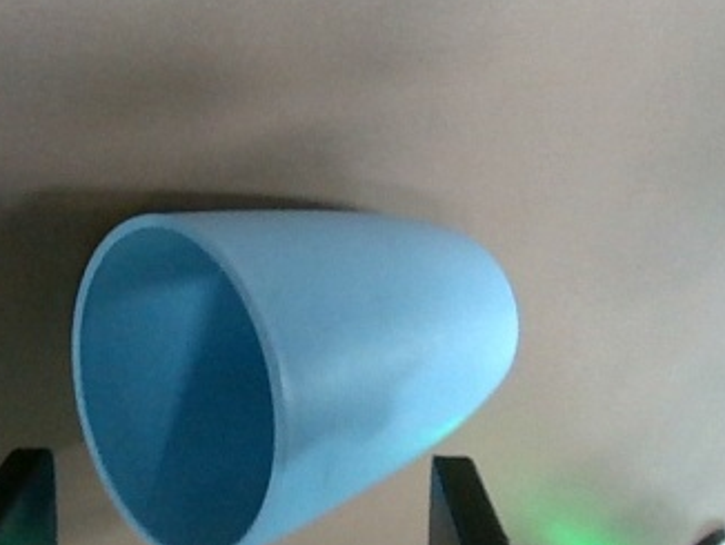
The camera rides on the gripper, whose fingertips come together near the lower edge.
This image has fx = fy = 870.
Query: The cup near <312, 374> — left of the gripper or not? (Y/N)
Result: N
